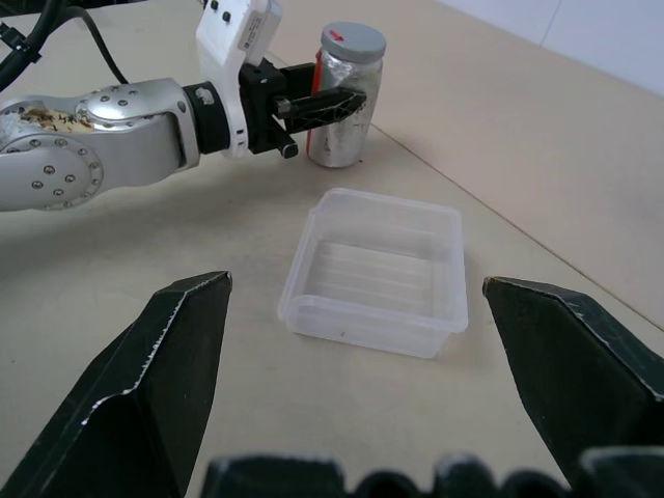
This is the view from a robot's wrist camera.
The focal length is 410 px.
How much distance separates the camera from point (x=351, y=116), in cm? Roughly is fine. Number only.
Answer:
34
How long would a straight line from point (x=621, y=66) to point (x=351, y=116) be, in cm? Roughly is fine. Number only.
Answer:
46
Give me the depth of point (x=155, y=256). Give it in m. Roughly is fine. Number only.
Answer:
0.29
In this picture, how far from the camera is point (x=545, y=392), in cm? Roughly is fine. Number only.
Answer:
8
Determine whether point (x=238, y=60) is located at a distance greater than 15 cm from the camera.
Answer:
Yes.
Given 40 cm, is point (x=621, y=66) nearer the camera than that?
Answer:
No.
